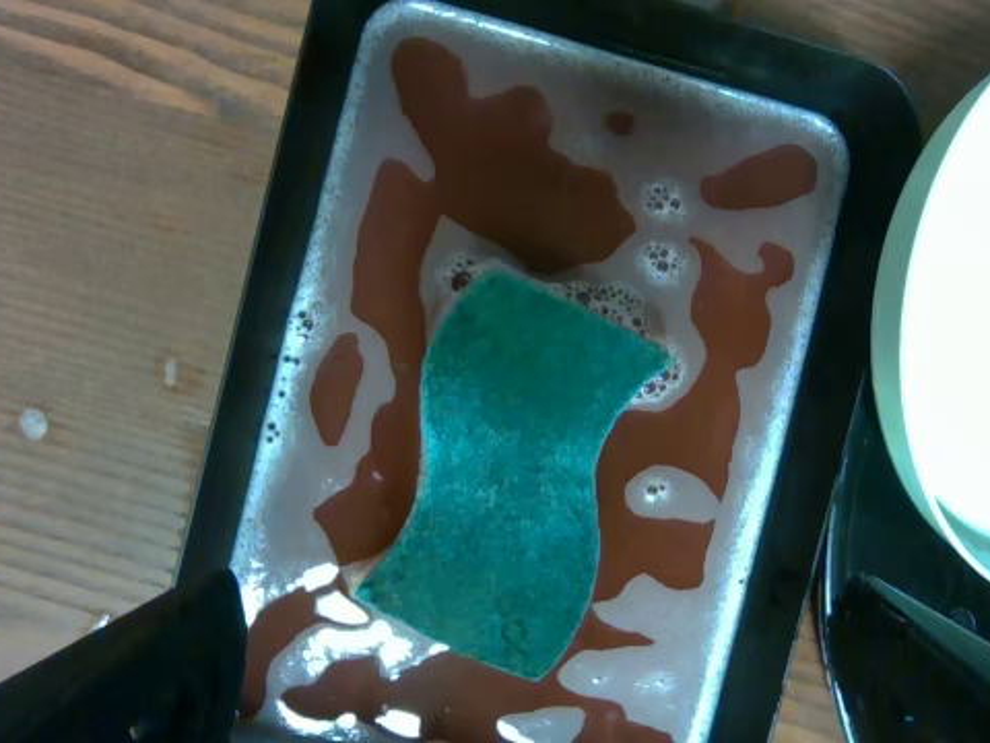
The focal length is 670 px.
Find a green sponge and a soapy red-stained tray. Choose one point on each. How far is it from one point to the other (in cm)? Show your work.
Green sponge: pixel (537, 370), depth ~ 21.1 cm
Soapy red-stained tray: pixel (632, 151), depth ~ 23.4 cm
Difference in the image plane ~ 8.3 cm
Depth difference = 23.4 - 21.1 = 2.3 cm
Straight-line distance = sqrt(difference in the image plane**2 + depth difference**2) = sqrt(8.3**2 + 2.3**2) = 8.6 cm
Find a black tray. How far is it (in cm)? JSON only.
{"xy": [661, 31], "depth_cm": 22.0}
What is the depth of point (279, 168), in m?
0.20
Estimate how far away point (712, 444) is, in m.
0.24
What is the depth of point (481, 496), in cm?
21.0
